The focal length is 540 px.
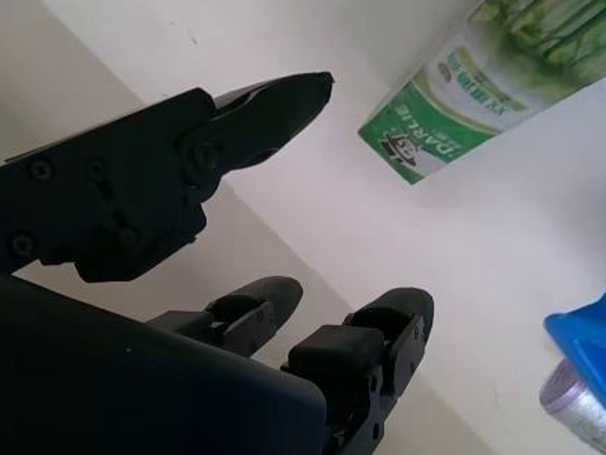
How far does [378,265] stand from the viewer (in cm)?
44.5

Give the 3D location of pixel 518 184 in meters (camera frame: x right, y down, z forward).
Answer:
(0.090, -0.018, 0.230)

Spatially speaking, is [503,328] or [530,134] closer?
[530,134]

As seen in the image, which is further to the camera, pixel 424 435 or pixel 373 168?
pixel 424 435

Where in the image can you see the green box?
[526,54]

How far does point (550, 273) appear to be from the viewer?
0.891 ft

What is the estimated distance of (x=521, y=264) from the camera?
0.928 ft

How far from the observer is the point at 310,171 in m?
0.39

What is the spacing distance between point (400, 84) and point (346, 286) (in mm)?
367

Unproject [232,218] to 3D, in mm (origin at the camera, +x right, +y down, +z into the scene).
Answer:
(-89, -11, 679)

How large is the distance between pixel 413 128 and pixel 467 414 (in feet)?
1.83

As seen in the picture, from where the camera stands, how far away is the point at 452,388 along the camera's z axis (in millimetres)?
609

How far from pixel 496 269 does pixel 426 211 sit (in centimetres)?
5.1

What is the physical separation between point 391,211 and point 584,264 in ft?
0.41

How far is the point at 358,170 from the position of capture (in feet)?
1.08

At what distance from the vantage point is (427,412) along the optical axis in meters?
0.93

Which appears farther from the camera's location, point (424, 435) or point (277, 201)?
point (424, 435)

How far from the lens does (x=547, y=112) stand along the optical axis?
0.612 feet
